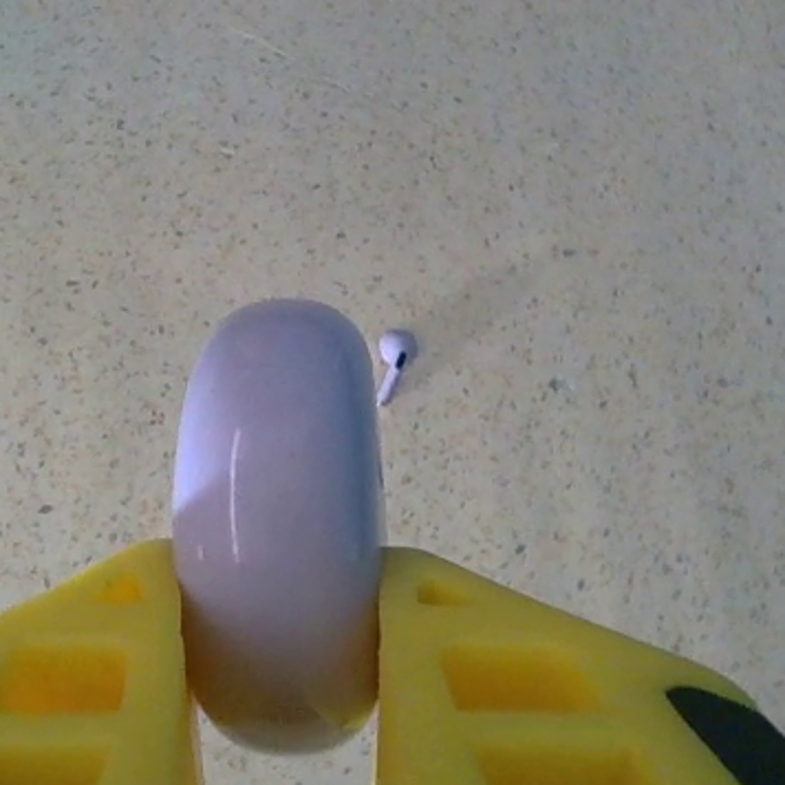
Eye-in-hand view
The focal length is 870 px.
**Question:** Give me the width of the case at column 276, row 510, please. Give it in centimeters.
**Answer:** I'd put it at 2.0 cm.

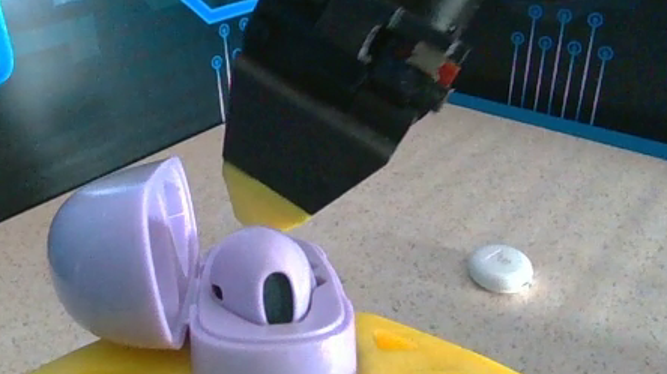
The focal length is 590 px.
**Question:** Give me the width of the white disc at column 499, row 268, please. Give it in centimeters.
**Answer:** I'd put it at 5.0 cm.

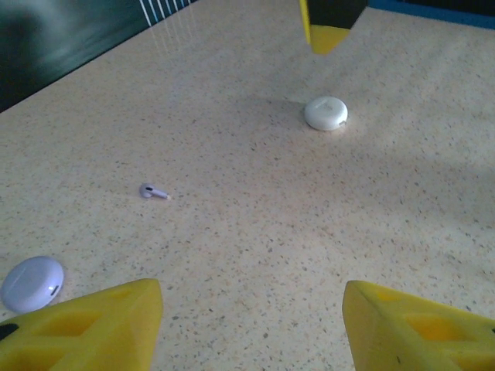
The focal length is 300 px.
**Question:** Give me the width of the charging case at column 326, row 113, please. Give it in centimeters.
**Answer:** I'd put it at 4.9 cm.

